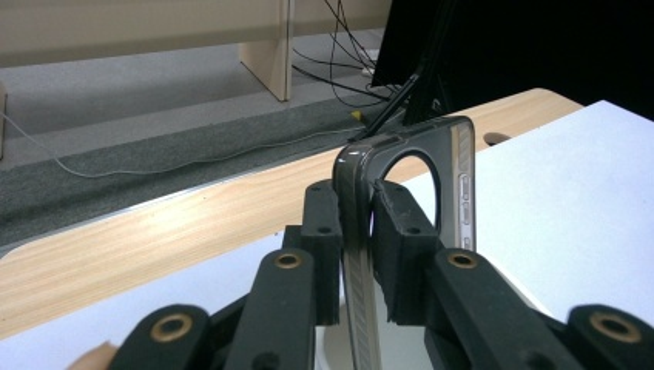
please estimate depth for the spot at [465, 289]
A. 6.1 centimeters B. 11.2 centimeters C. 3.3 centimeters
A
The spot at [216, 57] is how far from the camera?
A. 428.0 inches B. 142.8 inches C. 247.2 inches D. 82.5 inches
D
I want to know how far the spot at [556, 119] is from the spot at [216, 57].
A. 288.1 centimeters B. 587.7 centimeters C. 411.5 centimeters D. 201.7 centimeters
D
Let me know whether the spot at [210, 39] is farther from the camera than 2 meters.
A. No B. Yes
A
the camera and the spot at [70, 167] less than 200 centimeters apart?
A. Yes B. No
A
